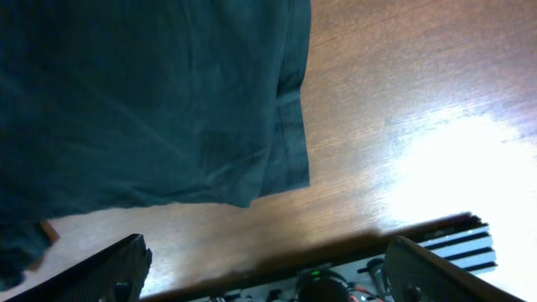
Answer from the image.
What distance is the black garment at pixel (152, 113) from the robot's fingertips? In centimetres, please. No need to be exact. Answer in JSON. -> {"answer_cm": 27}
